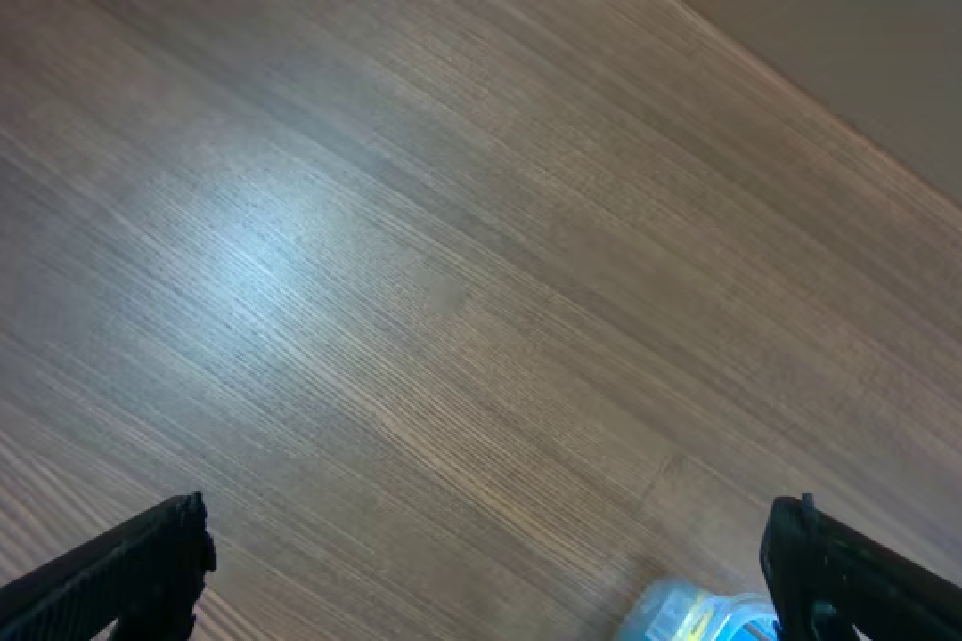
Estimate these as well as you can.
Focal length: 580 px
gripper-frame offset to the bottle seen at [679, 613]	right by 11.4 centimeters, then down by 23.8 centimeters, then forward by 16.3 centimeters
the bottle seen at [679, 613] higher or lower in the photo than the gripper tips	lower
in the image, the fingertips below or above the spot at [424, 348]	below
